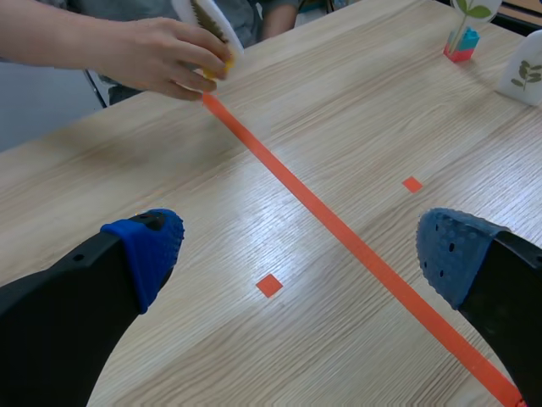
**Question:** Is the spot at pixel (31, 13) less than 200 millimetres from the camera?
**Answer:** Nope.

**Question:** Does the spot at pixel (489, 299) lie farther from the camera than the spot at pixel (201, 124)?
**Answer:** Nope.

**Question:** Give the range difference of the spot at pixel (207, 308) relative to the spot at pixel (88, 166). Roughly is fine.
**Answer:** -117 millimetres.

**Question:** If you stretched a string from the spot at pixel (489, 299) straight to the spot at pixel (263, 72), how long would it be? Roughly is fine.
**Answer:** 540 millimetres.

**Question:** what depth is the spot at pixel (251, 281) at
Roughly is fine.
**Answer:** 344 millimetres.

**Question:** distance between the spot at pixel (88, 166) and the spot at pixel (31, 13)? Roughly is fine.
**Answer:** 179 millimetres.

